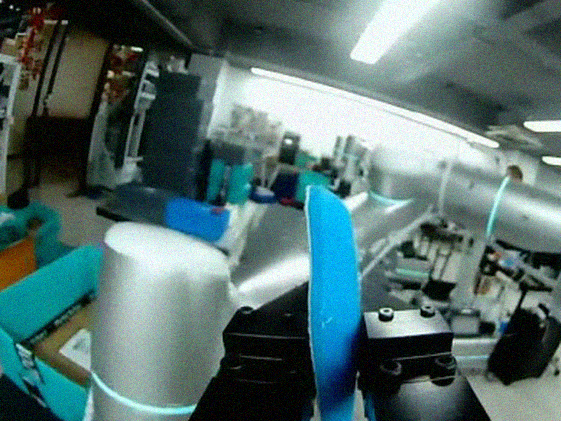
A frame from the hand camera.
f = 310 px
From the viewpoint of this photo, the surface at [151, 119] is one hundred seventy-two centimetres away.
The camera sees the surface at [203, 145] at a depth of one hundred ninety-two centimetres.
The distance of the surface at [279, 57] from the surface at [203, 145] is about three hundred seventeen centimetres.
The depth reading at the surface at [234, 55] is four hundred forty-three centimetres.
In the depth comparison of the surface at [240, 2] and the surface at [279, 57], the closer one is the surface at [240, 2].
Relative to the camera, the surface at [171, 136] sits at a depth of one hundred seventy-four centimetres.
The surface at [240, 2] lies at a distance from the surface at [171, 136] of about two hundred sixty-six centimetres.
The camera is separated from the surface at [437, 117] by four hundred thirty-five centimetres.
